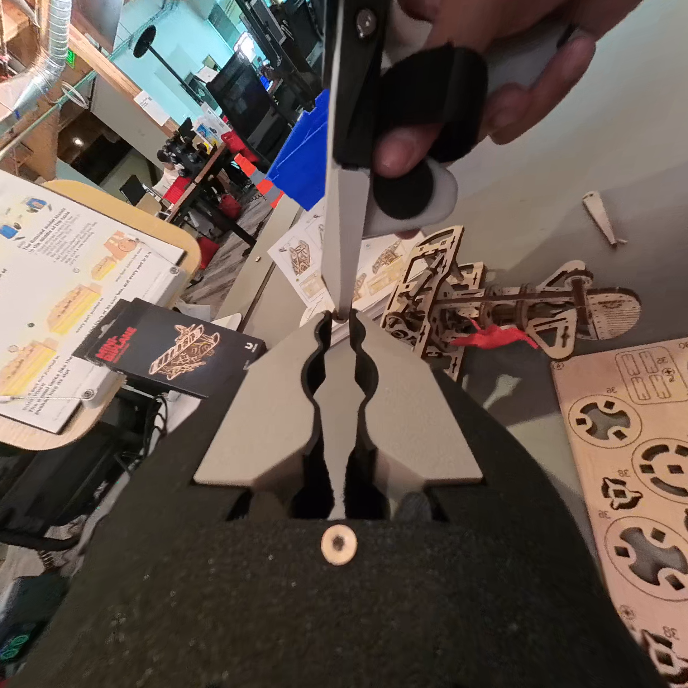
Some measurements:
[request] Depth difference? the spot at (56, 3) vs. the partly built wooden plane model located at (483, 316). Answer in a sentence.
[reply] The spot at (56, 3) is farther by 3132 millimetres.
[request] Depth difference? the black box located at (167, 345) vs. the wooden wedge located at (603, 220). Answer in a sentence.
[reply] The black box located at (167, 345) is farther by 178 millimetres.
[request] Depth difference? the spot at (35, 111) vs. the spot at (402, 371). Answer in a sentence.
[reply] The spot at (35, 111) is farther by 4647 millimetres.
